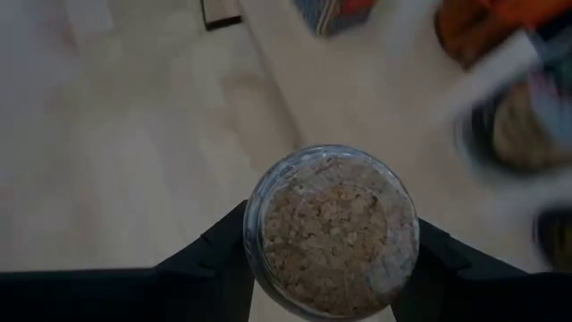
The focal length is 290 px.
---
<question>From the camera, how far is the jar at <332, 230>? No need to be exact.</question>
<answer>3 in.</answer>
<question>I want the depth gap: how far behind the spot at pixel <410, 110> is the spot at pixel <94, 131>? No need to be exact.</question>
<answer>5 in.</answer>
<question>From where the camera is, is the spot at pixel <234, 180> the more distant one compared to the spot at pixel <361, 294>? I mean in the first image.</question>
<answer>Yes.</answer>
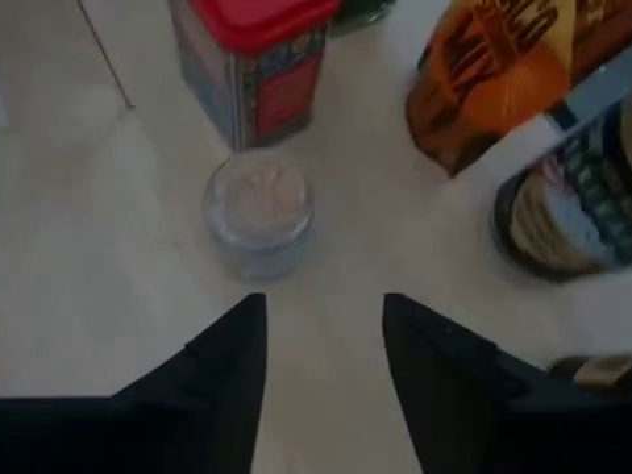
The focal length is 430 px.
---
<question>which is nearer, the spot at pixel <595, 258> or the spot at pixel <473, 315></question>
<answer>The spot at pixel <595, 258>.</answer>
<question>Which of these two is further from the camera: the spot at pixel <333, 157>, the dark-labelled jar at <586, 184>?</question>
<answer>The spot at pixel <333, 157>.</answer>
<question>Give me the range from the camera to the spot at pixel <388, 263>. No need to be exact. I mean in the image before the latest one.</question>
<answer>3 in.</answer>
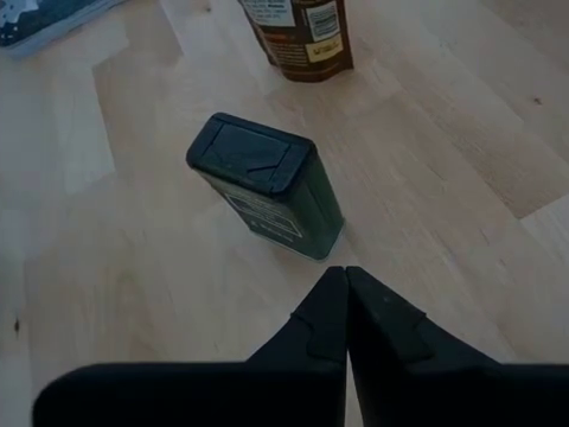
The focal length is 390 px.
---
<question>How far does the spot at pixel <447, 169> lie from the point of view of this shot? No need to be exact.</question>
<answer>9 in.</answer>
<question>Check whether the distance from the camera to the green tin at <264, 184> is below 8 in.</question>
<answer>Yes.</answer>
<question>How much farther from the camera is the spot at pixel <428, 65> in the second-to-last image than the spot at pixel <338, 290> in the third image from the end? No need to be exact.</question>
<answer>5 in.</answer>
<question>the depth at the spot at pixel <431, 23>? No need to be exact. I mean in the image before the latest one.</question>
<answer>10 in.</answer>
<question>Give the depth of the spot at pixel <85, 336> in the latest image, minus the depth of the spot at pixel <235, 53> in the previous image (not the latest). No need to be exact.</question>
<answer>5 in.</answer>
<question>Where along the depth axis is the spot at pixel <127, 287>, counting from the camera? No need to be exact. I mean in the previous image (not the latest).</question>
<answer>13 in.</answer>
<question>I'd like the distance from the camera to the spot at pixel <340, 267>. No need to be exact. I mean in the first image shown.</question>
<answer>3 in.</answer>
